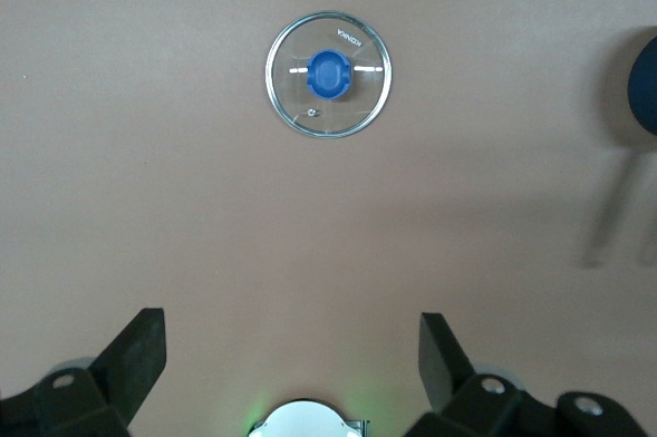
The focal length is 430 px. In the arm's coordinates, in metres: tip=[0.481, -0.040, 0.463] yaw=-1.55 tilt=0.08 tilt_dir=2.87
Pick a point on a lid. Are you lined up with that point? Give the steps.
Lid: pixel (328, 71)
Where the gripper would land: (320, 165)
Offset right in the picture ≈ 0.014 m
Offset up in the picture ≈ 0.128 m
Picture right, in the arm's axes = (cos(yaw), sin(yaw)) = (cos(-1.55), sin(-1.55)) = (0.021, -1.000)
Picture up, in the arm's axes = (-sin(yaw), cos(yaw)) = (1.000, 0.021)
Move = offset right · picture right + offset up · picture up = 0.014 · (0.021, -1.000) + 0.128 · (1.000, 0.021) = (0.128, -0.011) m
Goal = tip + move = (0.481, -0.040) + (0.128, -0.011) = (0.609, -0.051) m
Length of the move = √(0.128² + (-0.011)²) = 0.128 m
Lined up (within 0.02 m)? 0.128 ≥ 0.02, so no
